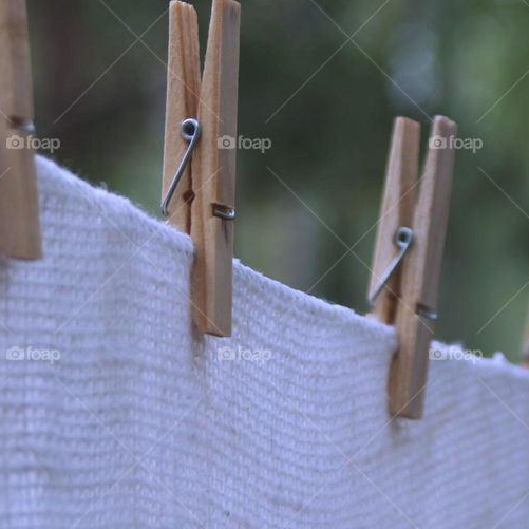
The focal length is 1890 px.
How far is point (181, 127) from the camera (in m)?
0.410
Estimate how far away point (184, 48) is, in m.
0.411
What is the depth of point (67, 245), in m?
0.372
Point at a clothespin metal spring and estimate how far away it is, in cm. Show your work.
Position in the image: (191, 138)
Edges: (165, 215), (194, 118)
Apparent span = √((194 − 165)² + (215 − 118)²) = 101 px
Actual span ≈ 2.2 cm
Depth = focal length × actual span / apparent span = 1890 × 2.2 / 101 = 41.2 cm
